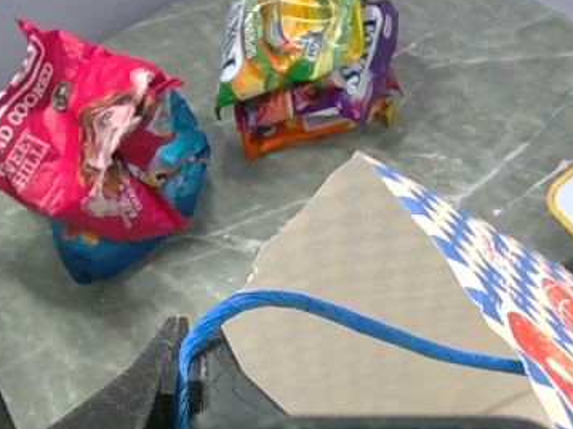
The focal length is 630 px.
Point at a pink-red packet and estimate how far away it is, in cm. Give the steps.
Pixel: (84, 108)
Edge pixels: (67, 223), (125, 57)
Apparent span = √((125 − 67)² + (223 − 57)²) = 176 px
Physical span ≈ 14.9 cm
Depth = focal length × physical span ÷ apparent span = 630 × 14.9 ÷ 176 = 53.3 cm
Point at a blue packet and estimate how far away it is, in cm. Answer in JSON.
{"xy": [90, 256], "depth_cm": 56.8}
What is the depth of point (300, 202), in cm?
60.0
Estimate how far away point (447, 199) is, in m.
0.578
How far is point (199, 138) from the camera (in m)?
0.607
